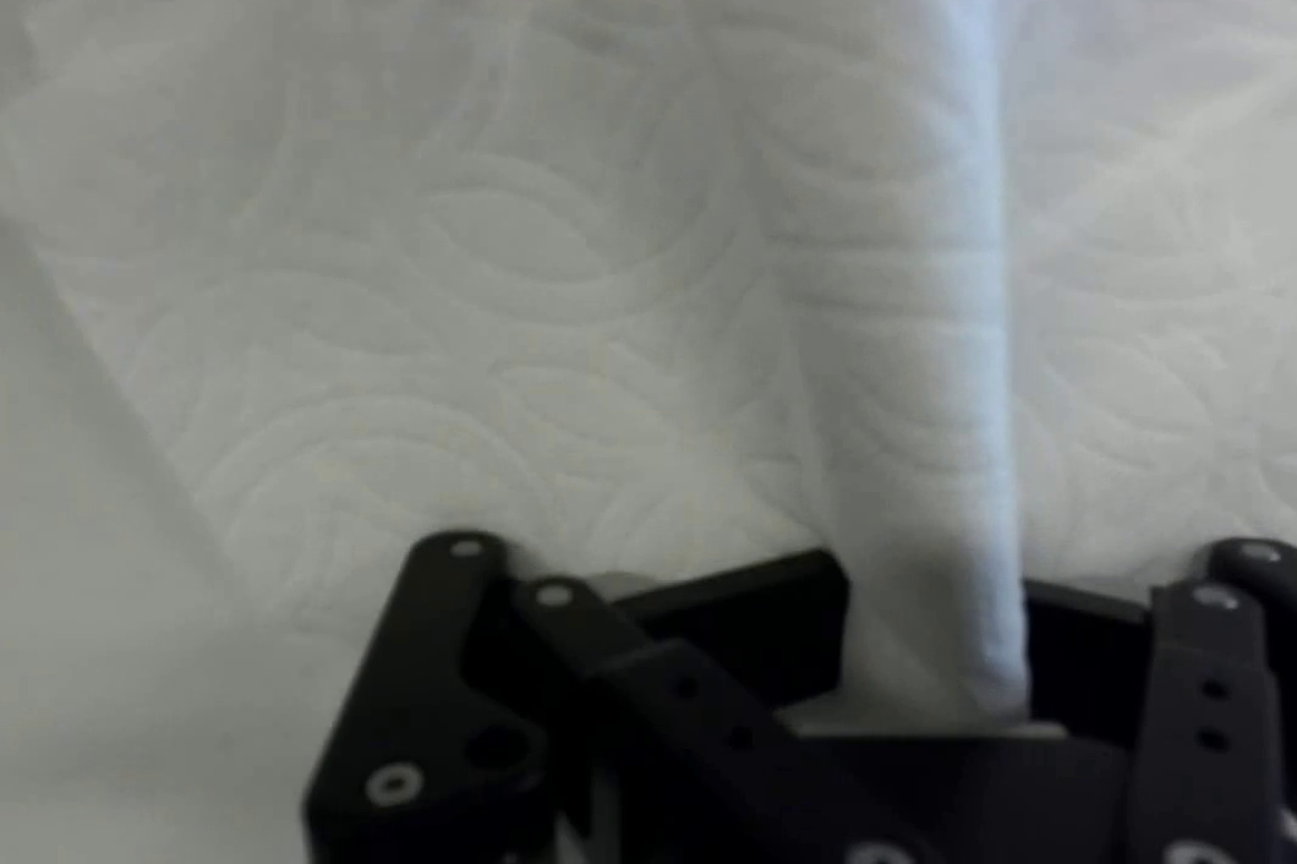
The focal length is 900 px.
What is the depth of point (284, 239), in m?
0.12
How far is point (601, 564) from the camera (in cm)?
13.5
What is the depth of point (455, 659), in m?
0.10
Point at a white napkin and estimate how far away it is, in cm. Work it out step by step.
Pixel: (523, 262)
Opposite edges: (97, 352), (1005, 352)
Apparent size = 1005 - 97 = 908 px
Actual size ≈ 12.5 cm
Distance from the camera = focal length · actual size / apparent size = 900 · 12.5 / 908 = 12.4 cm
